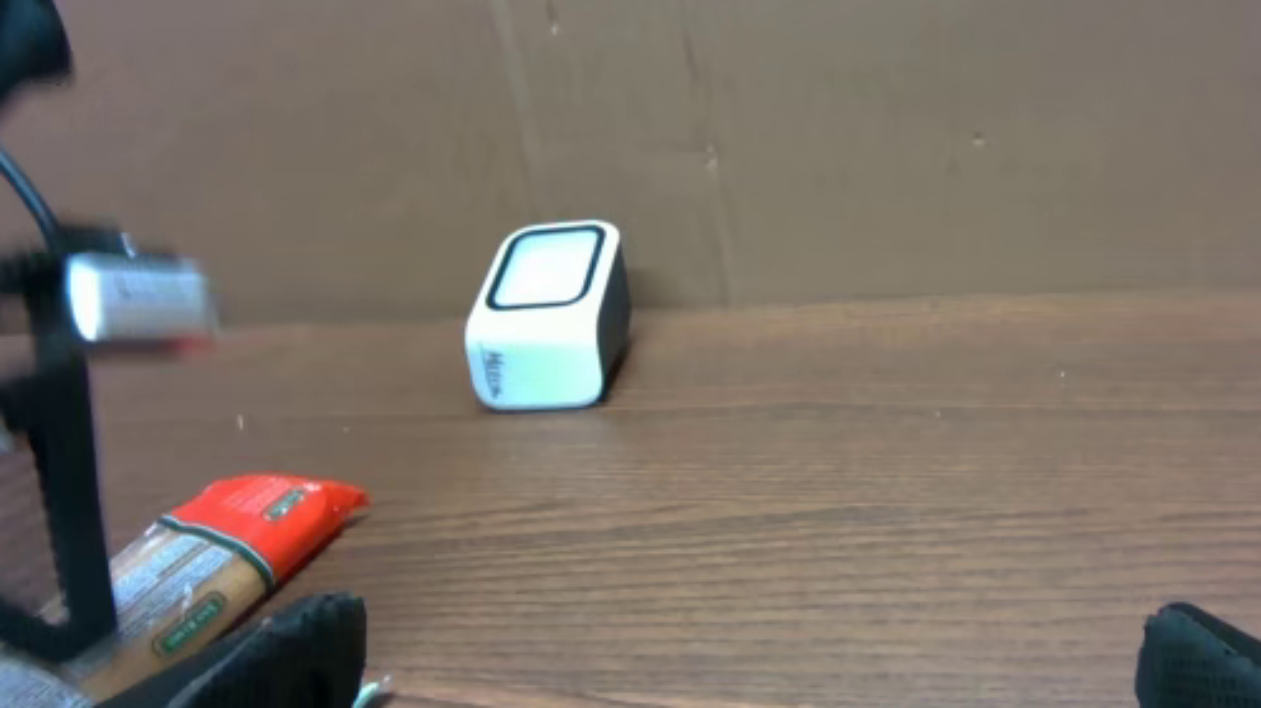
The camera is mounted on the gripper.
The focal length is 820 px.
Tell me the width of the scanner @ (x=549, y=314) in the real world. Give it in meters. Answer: 0.107 m
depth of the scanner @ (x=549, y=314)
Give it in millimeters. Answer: 525 mm
